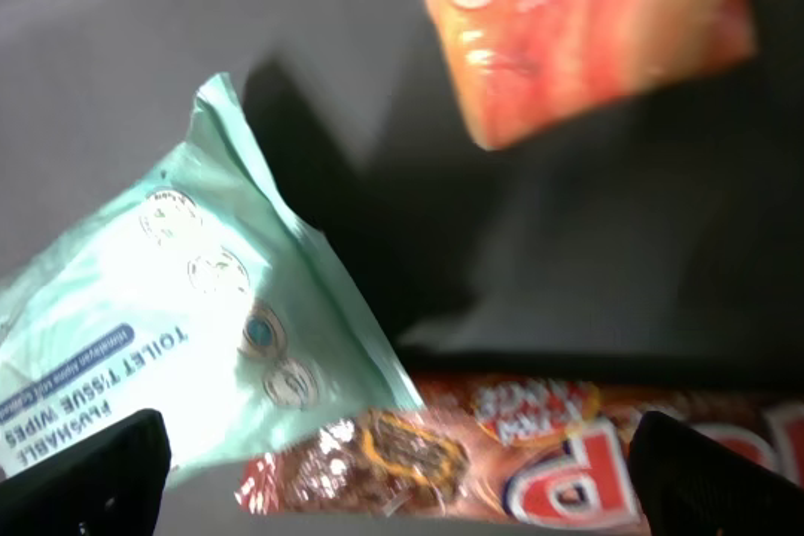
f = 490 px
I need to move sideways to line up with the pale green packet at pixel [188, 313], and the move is 4.8 cm to the left.
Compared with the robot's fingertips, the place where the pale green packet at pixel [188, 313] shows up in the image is higher.
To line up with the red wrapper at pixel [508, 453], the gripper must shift right.
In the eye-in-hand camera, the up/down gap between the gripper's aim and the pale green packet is 1.3 cm up.
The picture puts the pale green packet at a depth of 11.4 cm.
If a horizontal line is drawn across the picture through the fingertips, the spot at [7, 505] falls below it.
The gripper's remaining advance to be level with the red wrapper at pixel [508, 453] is 2.0 cm.
